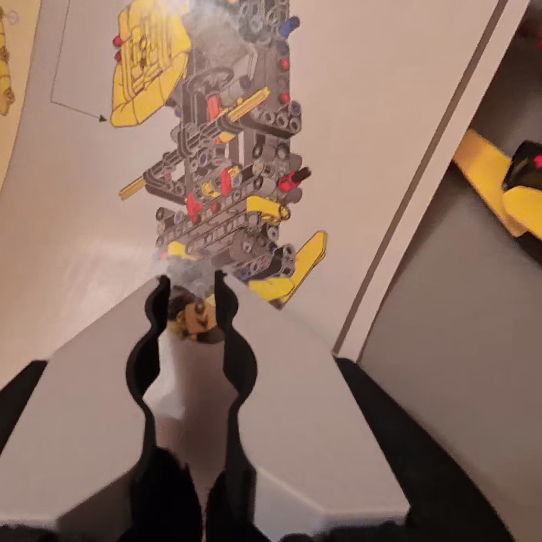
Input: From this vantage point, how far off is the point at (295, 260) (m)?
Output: 0.152 m.
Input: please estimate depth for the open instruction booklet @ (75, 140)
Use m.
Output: 0.158 m.
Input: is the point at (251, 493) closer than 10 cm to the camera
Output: Yes.
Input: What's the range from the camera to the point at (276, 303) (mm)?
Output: 150 mm.
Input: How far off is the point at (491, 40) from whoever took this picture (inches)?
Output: 5.6 in.
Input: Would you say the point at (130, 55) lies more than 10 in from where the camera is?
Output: No.
